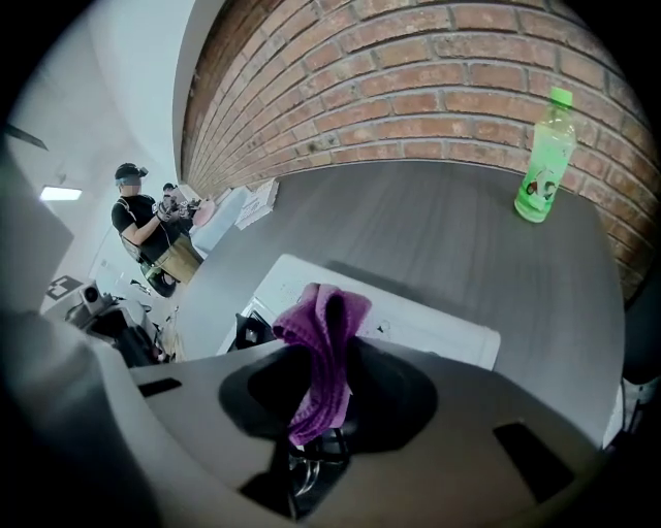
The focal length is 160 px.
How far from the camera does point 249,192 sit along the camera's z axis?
1109 millimetres

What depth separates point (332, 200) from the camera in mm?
400

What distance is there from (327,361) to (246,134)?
3.088ft

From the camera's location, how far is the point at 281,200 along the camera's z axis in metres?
0.548

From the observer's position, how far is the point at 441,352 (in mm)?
88

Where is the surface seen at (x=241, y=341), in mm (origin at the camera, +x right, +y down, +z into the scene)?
(-97, 90, 149)

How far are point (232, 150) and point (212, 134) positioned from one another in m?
0.212

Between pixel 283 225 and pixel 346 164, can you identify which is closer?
pixel 283 225

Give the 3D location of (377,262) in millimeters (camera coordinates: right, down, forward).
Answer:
(79, 2, 247)

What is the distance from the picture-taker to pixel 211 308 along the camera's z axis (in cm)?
38.5

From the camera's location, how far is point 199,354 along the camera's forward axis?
1.013 feet

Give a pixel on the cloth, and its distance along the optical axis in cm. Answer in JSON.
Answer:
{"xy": [325, 331], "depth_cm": 8.6}

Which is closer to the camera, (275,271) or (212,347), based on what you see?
(275,271)

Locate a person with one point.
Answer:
[139, 222]

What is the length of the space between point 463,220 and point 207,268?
819 mm

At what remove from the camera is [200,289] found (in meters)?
0.487

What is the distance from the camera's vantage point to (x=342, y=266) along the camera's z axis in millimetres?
272

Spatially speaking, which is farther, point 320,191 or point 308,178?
point 308,178

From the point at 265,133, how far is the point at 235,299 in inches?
26.66
